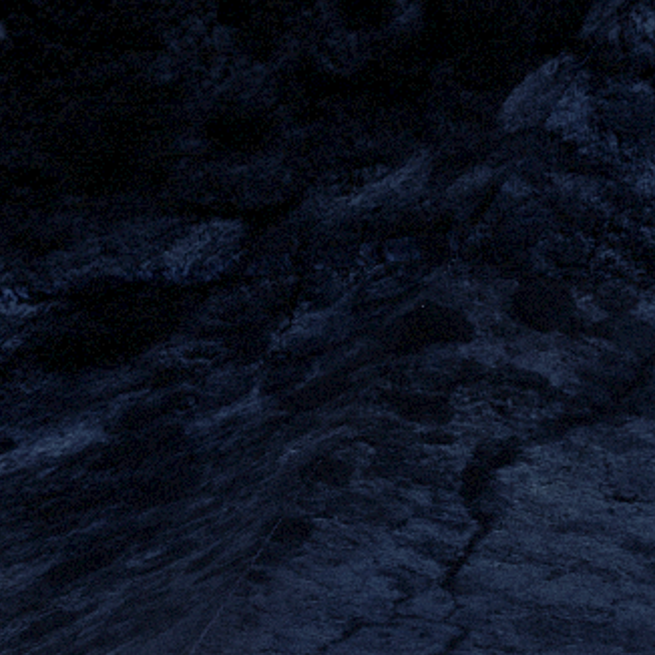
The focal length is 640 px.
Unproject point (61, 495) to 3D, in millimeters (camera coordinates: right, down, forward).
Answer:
(-503, 319, 1263)

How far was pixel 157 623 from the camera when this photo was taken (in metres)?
2.24

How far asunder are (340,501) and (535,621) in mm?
1068

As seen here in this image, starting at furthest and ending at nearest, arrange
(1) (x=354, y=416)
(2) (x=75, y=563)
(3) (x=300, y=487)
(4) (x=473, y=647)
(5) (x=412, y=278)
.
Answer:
(4) (x=473, y=647) → (3) (x=300, y=487) → (1) (x=354, y=416) → (2) (x=75, y=563) → (5) (x=412, y=278)

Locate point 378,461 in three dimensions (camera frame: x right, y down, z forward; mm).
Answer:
(154, 385, 1865)

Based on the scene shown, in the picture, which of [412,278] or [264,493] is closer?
[412,278]

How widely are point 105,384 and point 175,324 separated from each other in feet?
0.51

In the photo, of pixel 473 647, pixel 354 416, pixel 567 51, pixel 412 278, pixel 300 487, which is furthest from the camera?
pixel 473 647

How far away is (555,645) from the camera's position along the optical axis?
2.58 meters

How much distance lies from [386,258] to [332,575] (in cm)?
147

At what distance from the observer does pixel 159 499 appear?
1.49 meters

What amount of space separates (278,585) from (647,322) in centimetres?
161

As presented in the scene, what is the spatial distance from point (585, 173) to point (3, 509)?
4.12 feet

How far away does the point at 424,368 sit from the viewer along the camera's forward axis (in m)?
1.61

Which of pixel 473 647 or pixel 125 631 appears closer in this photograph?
pixel 125 631

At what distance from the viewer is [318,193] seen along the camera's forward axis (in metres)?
1.01

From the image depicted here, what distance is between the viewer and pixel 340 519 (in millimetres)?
2073

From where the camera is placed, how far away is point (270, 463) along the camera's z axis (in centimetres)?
168

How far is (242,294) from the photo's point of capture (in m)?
1.09

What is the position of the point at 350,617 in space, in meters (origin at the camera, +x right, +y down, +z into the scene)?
(0.10, 1.12, 2.52)

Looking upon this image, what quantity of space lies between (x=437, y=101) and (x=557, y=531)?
1.59 m

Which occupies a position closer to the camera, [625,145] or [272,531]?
[625,145]

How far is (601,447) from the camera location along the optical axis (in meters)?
1.77
